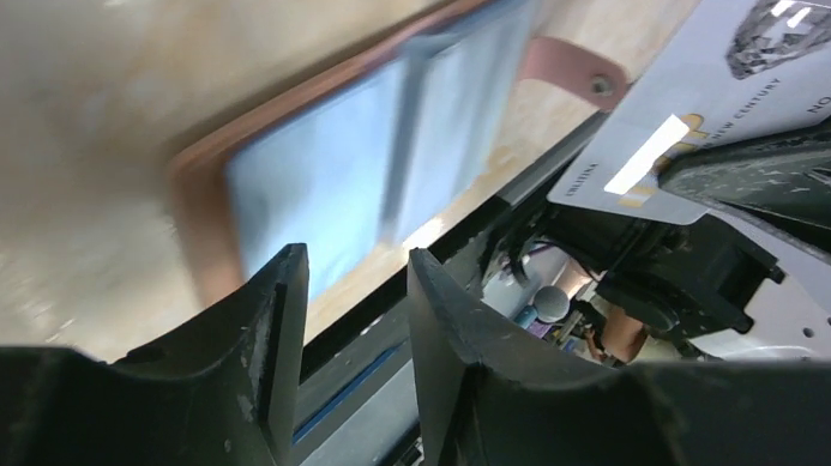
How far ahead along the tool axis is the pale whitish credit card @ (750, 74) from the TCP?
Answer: 29 millimetres
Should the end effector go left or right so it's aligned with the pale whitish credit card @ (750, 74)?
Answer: Right
